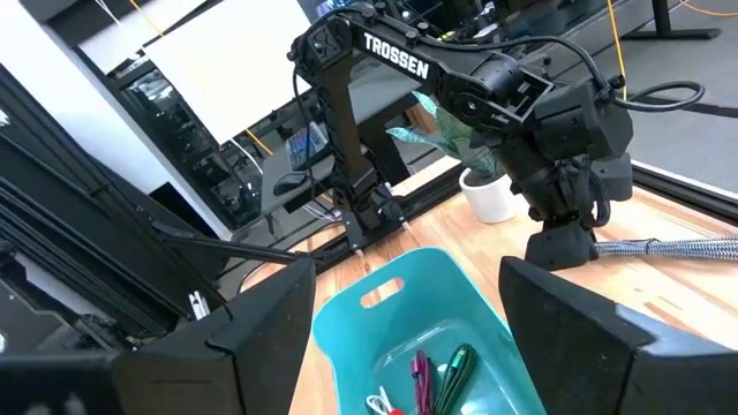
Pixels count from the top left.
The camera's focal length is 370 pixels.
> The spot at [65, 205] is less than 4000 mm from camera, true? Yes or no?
Yes
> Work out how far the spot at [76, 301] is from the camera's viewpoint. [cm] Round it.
About 258 cm
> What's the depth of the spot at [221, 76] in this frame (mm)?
About 2775 mm
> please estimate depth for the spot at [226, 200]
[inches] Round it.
About 144 in
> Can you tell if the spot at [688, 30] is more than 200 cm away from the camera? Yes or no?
Yes
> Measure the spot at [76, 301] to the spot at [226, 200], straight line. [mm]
About 1446 mm
